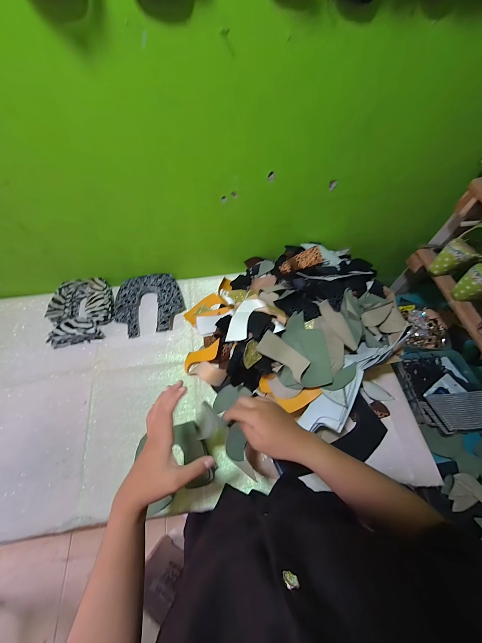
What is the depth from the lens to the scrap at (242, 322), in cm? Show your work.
Opposite edges: (256, 298), (230, 342)
Actual size across the view ≈ 11.6 cm
Size in pixels = √((256 - 230)² + (342 - 298)²) = 51 px
Focal length ≈ 240 px
Depth = focal length × actual size / size in pixels = 240 × 11.6 / 51 = 54.6 cm
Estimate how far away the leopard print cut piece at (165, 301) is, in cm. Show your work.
Opposite edges: (114, 307), (185, 306)
Actual size across the view ≈ 21.0 cm
Size in pixels = √((185 - 114)² + (307 - 306)²) = 71 px
Depth = focal length × actual size / size in pixels = 240 × 21.0 / 71 = 71.0 cm
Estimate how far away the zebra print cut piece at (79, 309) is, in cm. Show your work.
Opposite edges: (79, 279), (79, 343)
Actual size across the view ≈ 18.2 cm
Size in pixels = 343 - 279 = 64 px
Depth = focal length × actual size / size in pixels = 240 × 18.2 / 64 = 68.2 cm
